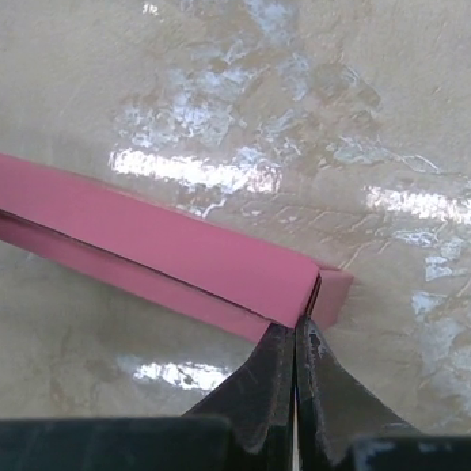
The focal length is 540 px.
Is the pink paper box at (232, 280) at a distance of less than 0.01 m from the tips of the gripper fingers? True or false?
false

